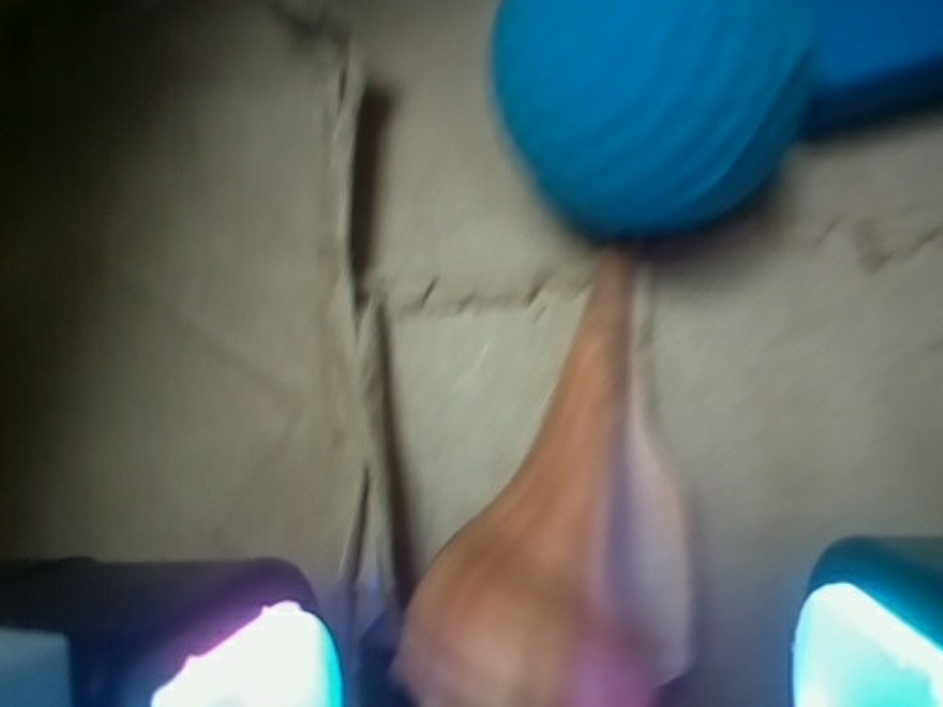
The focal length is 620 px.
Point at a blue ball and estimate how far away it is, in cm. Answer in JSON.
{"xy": [652, 47], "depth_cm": 7.1}
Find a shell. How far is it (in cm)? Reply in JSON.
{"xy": [549, 623], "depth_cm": 6.6}
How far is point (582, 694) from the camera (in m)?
0.07
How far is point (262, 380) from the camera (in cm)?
9.7
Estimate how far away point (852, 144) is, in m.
0.09
